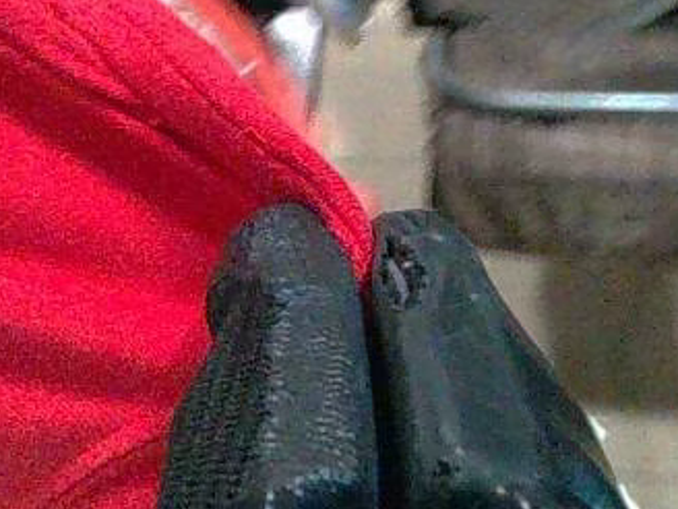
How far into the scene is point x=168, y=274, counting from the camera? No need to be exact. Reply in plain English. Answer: Depth: 12 cm.
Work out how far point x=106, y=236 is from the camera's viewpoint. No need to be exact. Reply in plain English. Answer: 12 cm.
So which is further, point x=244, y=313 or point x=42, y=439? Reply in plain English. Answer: That's point x=42, y=439.
